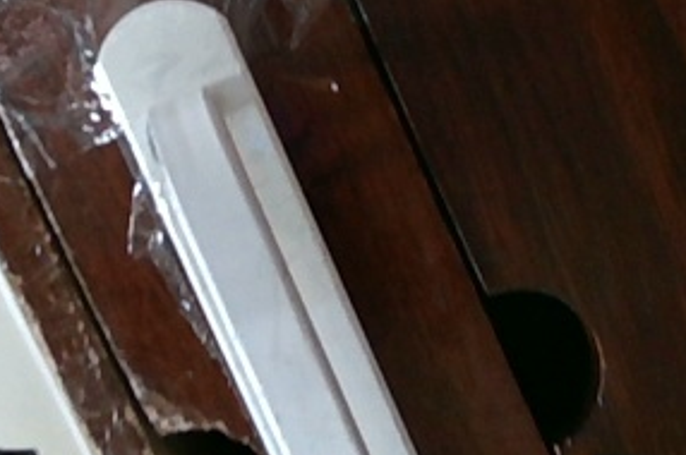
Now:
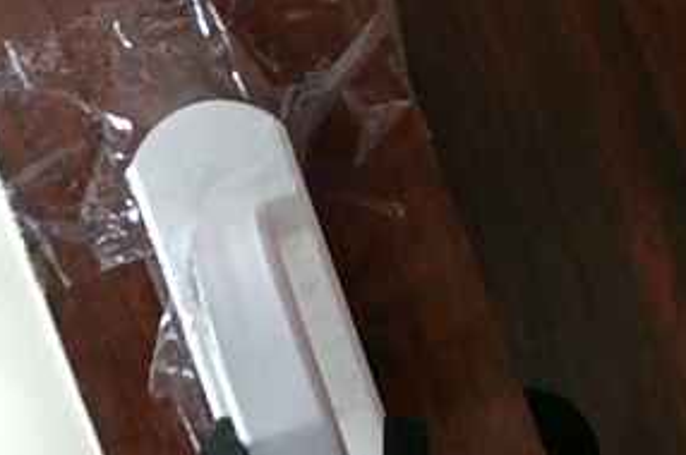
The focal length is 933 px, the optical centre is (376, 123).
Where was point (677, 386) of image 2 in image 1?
[678, 276]
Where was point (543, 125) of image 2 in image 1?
[516, 2]
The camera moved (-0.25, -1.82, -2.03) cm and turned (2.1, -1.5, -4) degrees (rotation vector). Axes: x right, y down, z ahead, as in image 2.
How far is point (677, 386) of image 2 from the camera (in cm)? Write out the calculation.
Match in image 1: (678, 276)
Lens distortion: small
With the camera's turn undone = (678, 276) rotated by (-2.1, 1.5, 4) degrees = (695, 335)
Disparity in y = 335 - 386 = -51 px
Pixels from centre = 335 - 123 = 212 px
Depth = (focal length * move down - pixels from centre * move ahead) / disparity = (933 * (-1.82) - 212 * (-2.03)) / (-51) = (-1698.06 - (-430.36)) / (-51) = -1267.7 / (-51) = 24.9 cm
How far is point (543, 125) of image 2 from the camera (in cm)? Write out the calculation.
Match in image 1: (516, 2)
Lens distortion: small
With the camera's turn undone = (516, 2) rotated by (-2.1, 1.5, 4) degrees = (547, 47)
Disparity in y = 47 - 125 = -78 px
Pixels from centre = 47 - 123 = -76 px
Depth = (focal length * move down - pixels from centre * move ahead) / disparity = (933 * (-1.82) - (-76) * (-2.03)) / (-78) = (-1698.06 - 154.28) / (-78) = -1852.34 / (-78) = 23.7 cm
